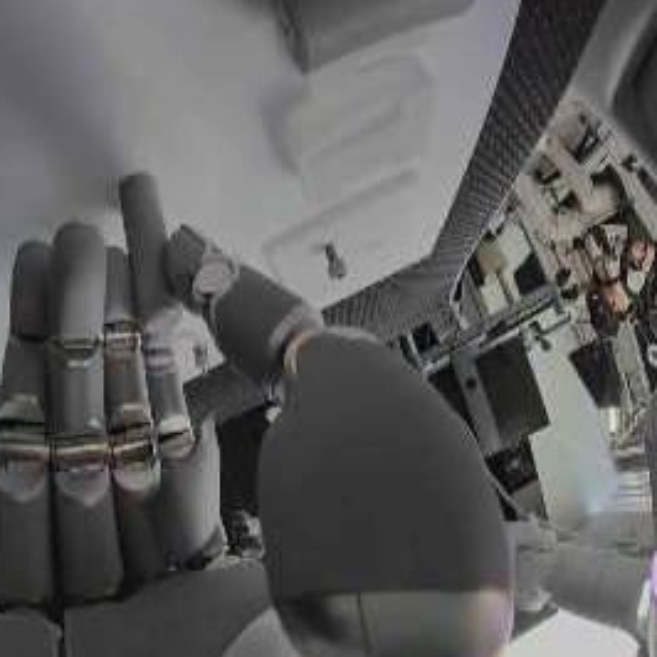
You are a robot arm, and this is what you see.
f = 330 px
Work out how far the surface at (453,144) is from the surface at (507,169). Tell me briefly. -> roughly 116 millimeters
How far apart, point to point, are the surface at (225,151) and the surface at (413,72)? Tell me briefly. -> That's roughly 86 millimeters.
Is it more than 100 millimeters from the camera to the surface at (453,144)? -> Yep.
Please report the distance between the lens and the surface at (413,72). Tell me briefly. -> Its depth is about 130 millimeters.
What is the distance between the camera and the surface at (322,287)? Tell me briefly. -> 306 millimeters, roughly.
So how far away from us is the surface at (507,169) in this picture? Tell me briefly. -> The surface at (507,169) sits about 285 millimeters away.
